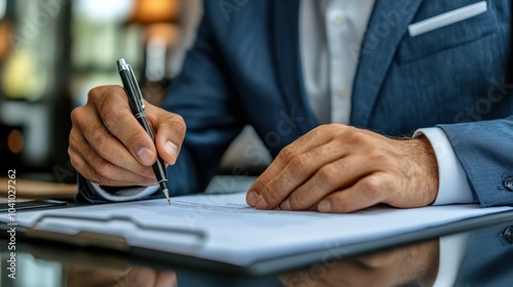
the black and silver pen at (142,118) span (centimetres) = 13.4
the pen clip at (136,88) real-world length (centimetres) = 4.2
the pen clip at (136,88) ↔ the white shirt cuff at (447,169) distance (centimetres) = 28.0
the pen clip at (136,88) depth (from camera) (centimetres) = 81.6
